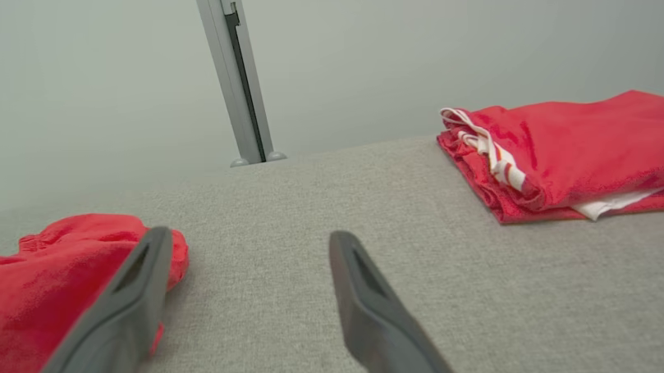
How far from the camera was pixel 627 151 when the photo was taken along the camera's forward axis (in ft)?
0.990

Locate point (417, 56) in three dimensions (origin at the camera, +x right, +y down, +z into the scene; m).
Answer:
(0.127, -0.200, 0.669)

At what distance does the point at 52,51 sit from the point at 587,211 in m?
0.748

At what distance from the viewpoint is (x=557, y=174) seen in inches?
11.60

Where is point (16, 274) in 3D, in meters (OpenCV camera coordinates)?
(-0.149, 0.041, 0.163)

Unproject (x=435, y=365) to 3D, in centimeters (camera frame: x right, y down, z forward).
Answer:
(1.8, 3.1, 7.2)

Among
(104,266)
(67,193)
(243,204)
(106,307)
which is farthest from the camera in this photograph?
(67,193)

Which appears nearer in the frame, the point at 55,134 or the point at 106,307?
the point at 106,307

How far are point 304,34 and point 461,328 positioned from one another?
53.6cm

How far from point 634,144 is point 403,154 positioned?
17.1cm

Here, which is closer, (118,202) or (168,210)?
(168,210)

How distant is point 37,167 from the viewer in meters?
0.712

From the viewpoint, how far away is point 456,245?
27.5 centimetres

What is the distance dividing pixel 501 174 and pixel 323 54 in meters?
0.436

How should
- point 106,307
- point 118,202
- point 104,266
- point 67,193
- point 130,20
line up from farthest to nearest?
point 67,193 → point 130,20 → point 118,202 → point 104,266 → point 106,307

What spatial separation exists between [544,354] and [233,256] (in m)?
0.192

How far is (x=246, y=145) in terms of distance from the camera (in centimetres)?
72.8

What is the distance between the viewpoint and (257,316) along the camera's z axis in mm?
234

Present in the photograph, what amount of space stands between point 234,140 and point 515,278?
564mm

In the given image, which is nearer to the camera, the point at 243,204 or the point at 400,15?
the point at 243,204

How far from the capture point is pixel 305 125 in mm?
716

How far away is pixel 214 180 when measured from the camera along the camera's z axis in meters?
0.420

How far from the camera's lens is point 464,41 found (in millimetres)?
663
